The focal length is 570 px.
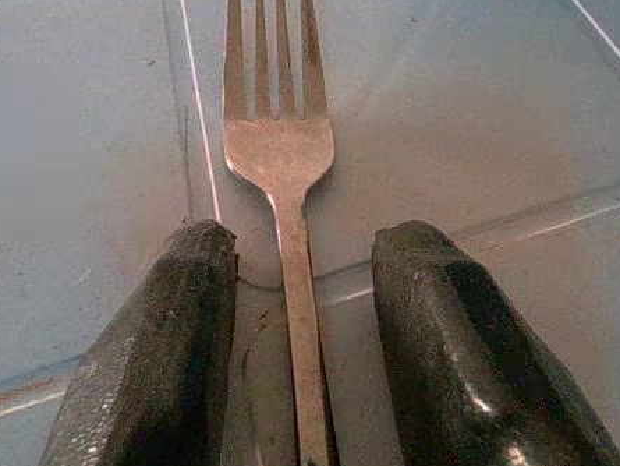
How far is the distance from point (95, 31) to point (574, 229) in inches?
4.68

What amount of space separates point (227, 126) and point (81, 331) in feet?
0.170

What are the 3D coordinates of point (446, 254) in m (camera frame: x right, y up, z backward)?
(0.019, -0.003, -0.083)

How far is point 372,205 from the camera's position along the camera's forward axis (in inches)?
4.47

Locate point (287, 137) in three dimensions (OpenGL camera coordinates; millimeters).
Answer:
(-5, 21, -122)

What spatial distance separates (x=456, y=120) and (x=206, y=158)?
0.057 metres

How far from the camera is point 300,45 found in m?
0.134

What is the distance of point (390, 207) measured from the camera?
0.114 m

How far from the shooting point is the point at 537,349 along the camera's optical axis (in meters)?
0.068

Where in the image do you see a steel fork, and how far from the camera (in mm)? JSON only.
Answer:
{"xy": [279, 136], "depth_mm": 123}

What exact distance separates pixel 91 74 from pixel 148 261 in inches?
2.00

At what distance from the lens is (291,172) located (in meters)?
0.117

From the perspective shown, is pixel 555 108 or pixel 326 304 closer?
pixel 326 304

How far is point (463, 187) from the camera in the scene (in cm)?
12.0

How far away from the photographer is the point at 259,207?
11.3 centimetres

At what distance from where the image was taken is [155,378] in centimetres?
6.2

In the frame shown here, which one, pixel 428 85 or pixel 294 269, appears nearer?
pixel 294 269

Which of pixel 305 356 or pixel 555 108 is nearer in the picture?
pixel 305 356
